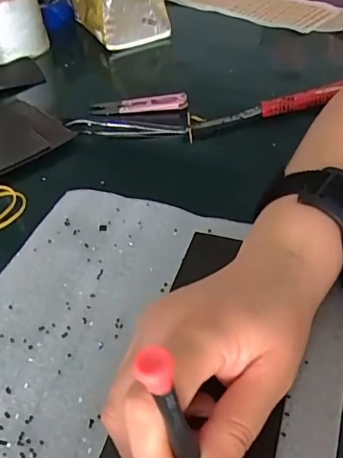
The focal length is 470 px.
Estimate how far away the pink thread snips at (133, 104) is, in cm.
48.6
